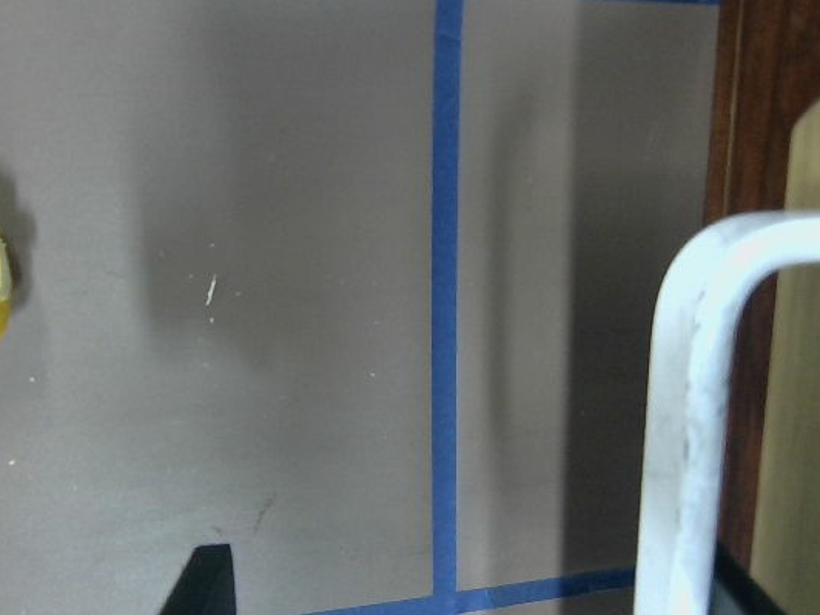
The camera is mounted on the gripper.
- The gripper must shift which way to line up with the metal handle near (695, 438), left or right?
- Right, as far as I can tell.
